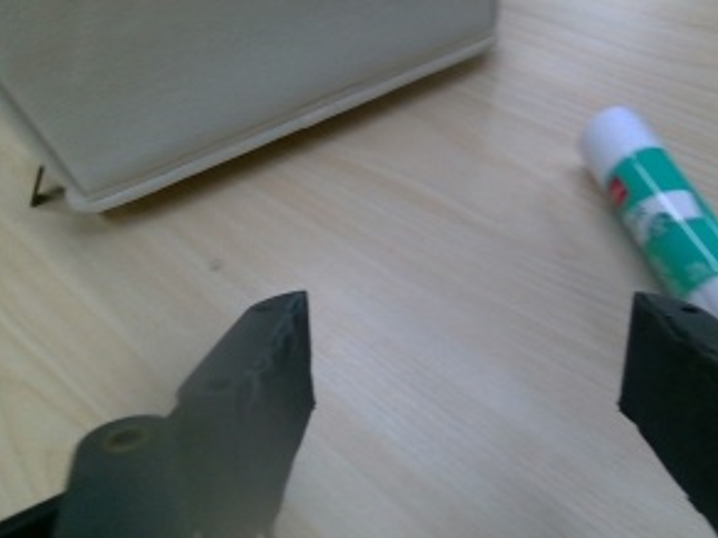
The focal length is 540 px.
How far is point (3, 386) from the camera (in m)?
0.189
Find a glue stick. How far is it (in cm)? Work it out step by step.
Location: (679, 223)
Opposite edges: (643, 253), (707, 203)
Span in the image = √((707 − 643)² + (253 − 203)²) = 81 px
True span ≈ 2.6 cm
Distance = focal length × true span / span in the image = 540 × 2.6 / 81 = 17.3 cm
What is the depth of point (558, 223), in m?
0.210
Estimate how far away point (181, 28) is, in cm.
19.5
